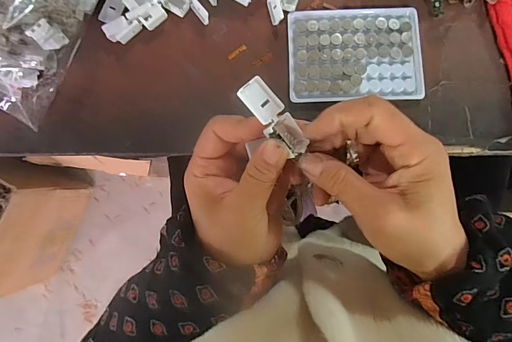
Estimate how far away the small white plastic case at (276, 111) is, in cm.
23.2
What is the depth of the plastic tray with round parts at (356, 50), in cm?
36.0
